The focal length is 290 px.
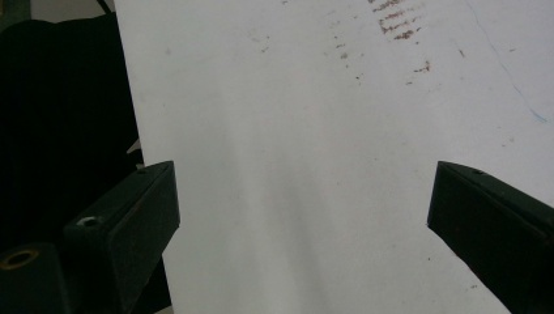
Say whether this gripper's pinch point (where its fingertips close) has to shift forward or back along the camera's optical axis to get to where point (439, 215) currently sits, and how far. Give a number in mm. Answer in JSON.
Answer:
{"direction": "back", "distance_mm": 20}

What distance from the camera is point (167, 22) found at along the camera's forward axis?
261mm

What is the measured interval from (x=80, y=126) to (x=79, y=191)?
0.085 metres

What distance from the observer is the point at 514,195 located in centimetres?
7.1

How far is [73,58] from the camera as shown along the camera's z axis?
37.1 cm

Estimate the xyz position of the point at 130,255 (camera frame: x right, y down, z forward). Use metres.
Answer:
(-0.035, 0.024, 0.068)

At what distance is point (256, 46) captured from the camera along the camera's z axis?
0.247 m

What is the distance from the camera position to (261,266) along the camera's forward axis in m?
0.206

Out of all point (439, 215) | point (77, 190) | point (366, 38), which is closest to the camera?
point (439, 215)

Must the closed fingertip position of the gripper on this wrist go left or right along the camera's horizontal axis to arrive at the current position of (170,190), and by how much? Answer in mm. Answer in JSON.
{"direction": "left", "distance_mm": 44}

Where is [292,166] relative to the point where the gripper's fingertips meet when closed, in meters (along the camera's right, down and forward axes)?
(0.003, 0.001, 0.108)

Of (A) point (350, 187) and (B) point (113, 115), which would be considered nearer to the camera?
(A) point (350, 187)

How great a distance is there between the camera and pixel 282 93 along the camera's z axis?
235mm

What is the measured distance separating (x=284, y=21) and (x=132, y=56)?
0.460 ft

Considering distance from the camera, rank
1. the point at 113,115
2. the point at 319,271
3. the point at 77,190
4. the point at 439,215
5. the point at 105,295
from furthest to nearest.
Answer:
the point at 113,115
the point at 77,190
the point at 319,271
the point at 439,215
the point at 105,295

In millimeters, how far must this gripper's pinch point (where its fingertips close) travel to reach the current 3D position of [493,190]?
62

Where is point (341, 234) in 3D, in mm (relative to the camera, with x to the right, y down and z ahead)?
(47, 57, 206)

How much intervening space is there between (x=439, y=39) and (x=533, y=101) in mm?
85

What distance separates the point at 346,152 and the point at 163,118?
15.3cm

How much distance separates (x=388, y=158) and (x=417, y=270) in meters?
0.081

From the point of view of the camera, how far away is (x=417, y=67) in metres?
0.231

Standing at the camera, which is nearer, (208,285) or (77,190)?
(208,285)

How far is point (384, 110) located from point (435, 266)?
4.68 inches

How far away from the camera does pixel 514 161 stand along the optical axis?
0.208 metres

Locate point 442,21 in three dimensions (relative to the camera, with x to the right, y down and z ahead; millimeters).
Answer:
(140, -114, 238)

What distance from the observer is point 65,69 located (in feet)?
1.199

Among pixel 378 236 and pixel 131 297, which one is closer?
pixel 131 297
